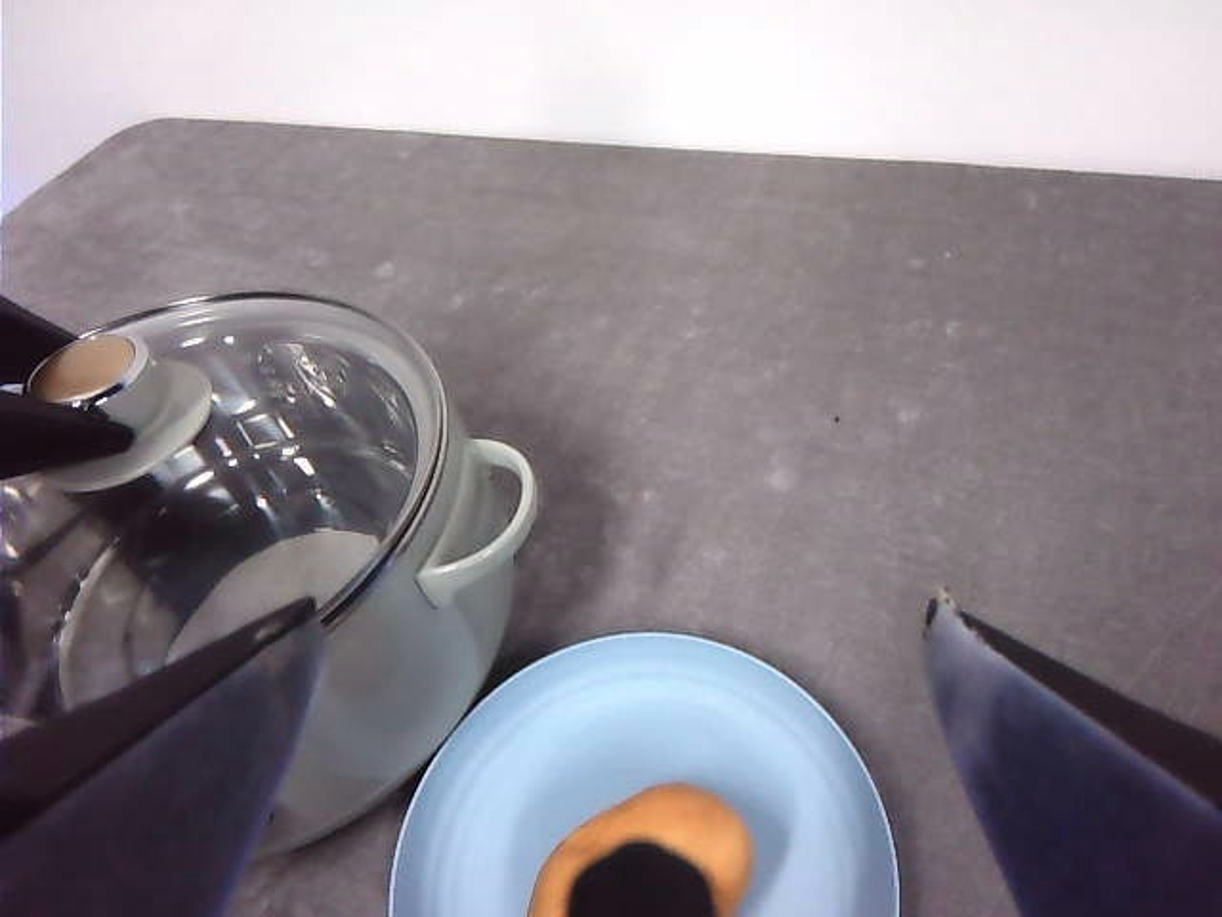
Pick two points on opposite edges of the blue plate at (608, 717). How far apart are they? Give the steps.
Real size ~ 18.8 cm
Edges: (424, 775), (867, 775)
Size in the image = 867 - 424 = 443 px
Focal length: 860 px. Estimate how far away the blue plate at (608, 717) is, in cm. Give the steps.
Depth = focal length * real size / size in the image = 860 * 18.8 / 443 = 36.5 cm
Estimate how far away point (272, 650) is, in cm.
11.0
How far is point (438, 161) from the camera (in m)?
0.776
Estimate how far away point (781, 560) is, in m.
0.454
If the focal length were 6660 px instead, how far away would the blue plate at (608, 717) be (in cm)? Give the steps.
Depth = focal length * real size / size in the image = 6660 * 18.8 / 443 = 282.6 cm
